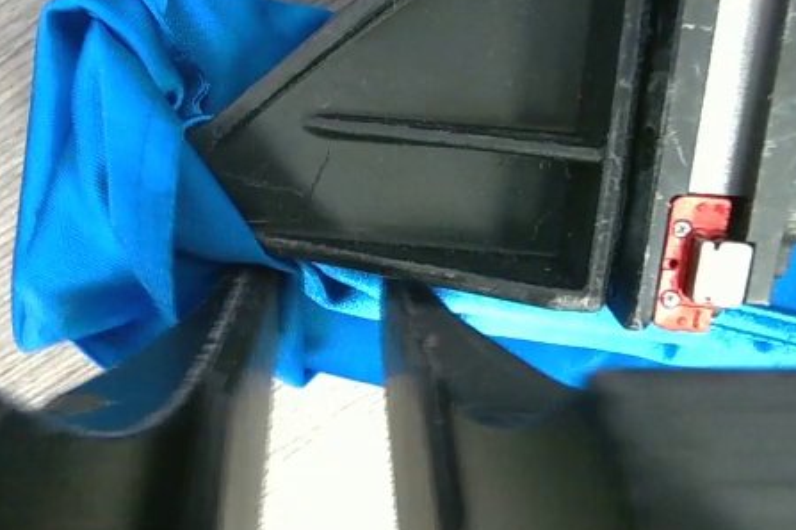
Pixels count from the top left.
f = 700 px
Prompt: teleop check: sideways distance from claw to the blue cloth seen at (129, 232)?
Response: Left by 0.031 meters

